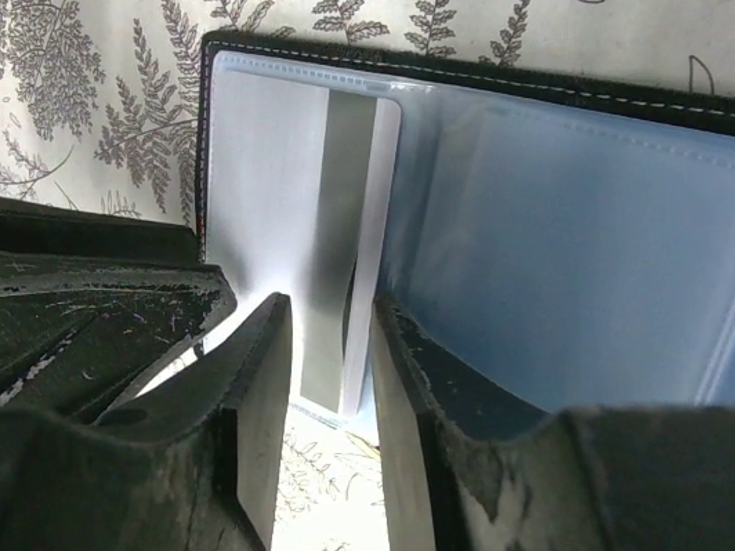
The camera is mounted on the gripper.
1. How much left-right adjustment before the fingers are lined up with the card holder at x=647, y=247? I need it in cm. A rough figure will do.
right by 6 cm
